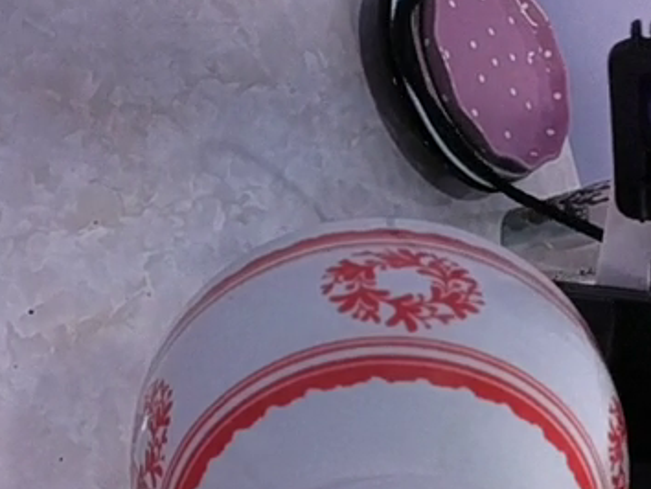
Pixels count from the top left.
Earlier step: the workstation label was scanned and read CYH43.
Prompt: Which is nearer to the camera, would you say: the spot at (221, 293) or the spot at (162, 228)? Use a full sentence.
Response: Comparing the spot at (221, 293) and the spot at (162, 228), the smaller distance from the camera belongs to the spot at (221, 293).

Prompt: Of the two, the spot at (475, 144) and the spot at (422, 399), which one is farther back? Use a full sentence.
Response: Of the two, the spot at (475, 144) and the spot at (422, 399), the farther is the spot at (475, 144).

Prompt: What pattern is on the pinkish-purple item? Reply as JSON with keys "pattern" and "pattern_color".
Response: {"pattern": "polka dots", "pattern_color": "white"}

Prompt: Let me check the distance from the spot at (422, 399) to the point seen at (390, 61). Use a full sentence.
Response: The direct distance between the spot at (422, 399) and the point seen at (390, 61) works out to 40.1 centimeters.

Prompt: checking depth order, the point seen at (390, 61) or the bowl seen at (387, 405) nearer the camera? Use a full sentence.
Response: The point seen at (390, 61) and the bowl seen at (387, 405) differ in depth, and the closer of them is the bowl.

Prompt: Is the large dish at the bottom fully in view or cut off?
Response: It is cut off by the bottom edge of the photo.

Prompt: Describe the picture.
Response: A white dish with red wreath designs sits on a pale mottled surface, with a pinkish-purple dotted item and some black objects near the upper right.

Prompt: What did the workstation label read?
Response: It read CYH43.

